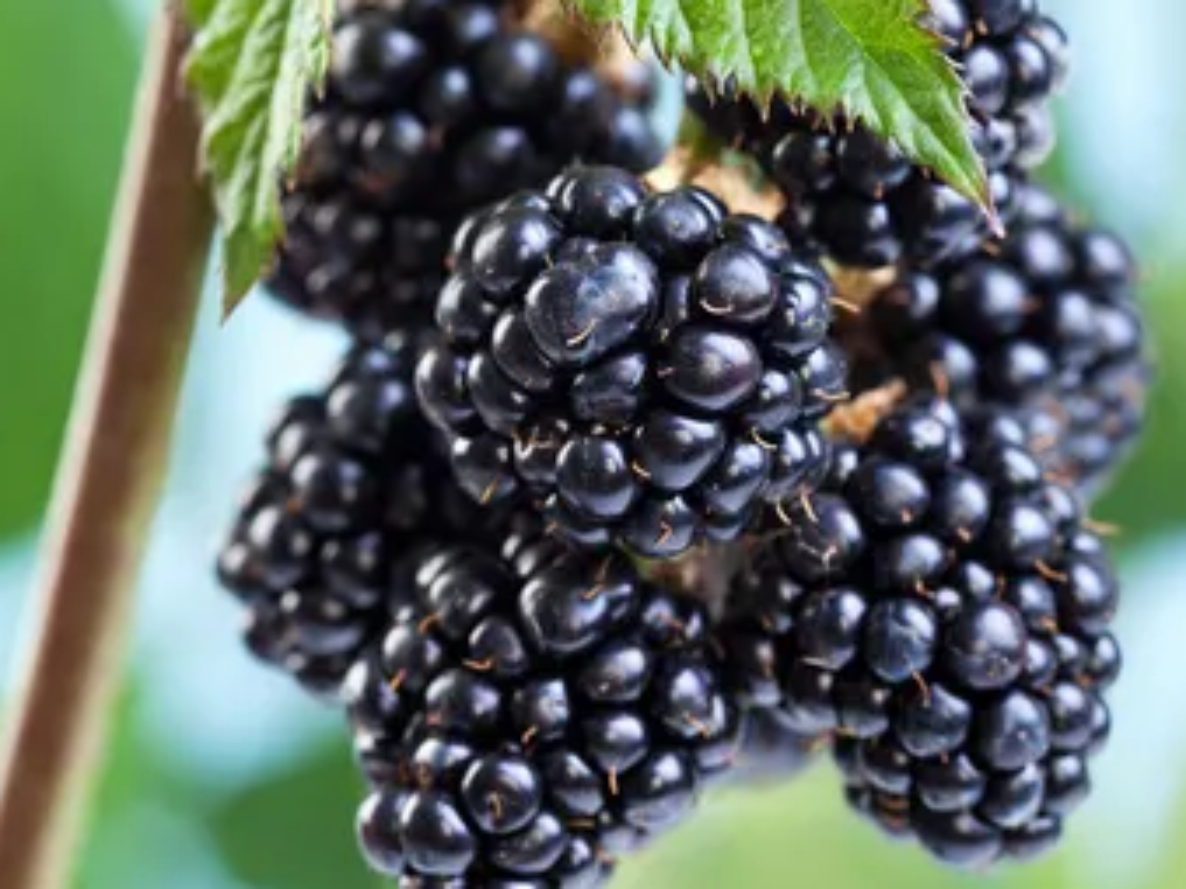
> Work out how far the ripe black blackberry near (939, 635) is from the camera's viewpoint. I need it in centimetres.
22.9 centimetres.
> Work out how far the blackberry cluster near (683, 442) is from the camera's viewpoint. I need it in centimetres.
21.1 centimetres.
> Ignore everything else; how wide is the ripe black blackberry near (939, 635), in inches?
0.9 inches.
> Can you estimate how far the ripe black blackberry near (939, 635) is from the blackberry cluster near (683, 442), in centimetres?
2.5 centimetres.
